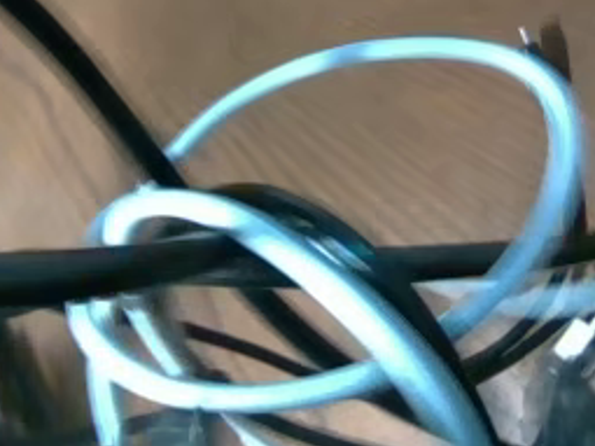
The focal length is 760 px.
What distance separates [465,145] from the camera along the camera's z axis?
0.287 m

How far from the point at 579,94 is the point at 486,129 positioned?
0.039 meters

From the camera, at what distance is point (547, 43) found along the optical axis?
0.265 meters

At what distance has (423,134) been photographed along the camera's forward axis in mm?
303

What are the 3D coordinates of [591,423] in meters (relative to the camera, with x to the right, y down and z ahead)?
(0.031, 0.021, 0.078)

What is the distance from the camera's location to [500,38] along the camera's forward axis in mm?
281

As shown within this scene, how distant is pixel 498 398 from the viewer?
26.2cm

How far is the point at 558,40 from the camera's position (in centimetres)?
26.2

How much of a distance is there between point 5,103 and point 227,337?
1.193 ft

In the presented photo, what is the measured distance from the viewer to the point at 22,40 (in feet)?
2.088

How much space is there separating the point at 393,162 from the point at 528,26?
78 millimetres

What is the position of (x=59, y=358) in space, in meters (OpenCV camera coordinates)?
(-0.148, 0.084, 0.501)

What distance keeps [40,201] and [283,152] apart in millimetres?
260

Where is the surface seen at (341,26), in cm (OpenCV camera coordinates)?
(2.1, -9.2, 34.9)

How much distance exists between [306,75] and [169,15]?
0.483 feet

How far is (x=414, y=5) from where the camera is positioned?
0.317m

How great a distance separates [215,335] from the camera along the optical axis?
1.266 ft
